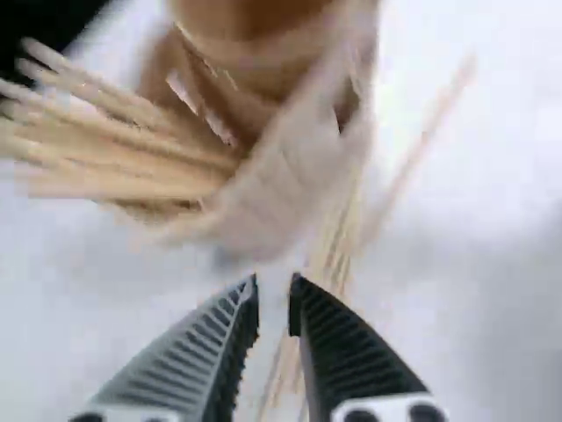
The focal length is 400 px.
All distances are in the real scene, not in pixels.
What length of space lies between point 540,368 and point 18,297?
403 mm

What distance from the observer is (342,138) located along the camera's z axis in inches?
9.95

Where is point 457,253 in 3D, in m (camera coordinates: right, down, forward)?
(0.123, 0.029, 0.278)

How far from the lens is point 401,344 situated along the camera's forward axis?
272 millimetres

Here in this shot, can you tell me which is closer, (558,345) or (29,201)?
(558,345)

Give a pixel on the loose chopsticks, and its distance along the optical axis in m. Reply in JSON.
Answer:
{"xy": [337, 247], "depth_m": 0.295}

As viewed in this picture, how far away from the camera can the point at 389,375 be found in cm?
8.5

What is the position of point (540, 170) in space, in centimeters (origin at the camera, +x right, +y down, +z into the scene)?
(18.4, -2.9, 28.3)

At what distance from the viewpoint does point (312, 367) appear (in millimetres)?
91

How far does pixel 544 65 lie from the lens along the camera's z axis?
302mm

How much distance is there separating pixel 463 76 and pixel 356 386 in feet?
0.97

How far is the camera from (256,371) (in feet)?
0.95

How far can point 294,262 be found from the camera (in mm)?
300

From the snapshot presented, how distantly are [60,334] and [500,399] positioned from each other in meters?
0.33

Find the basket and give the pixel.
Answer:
[290, 176]

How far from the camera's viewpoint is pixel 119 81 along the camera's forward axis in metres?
0.37

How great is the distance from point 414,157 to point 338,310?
0.22 meters

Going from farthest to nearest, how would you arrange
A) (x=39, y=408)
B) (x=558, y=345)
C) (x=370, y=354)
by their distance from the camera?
(x=39, y=408) > (x=558, y=345) > (x=370, y=354)
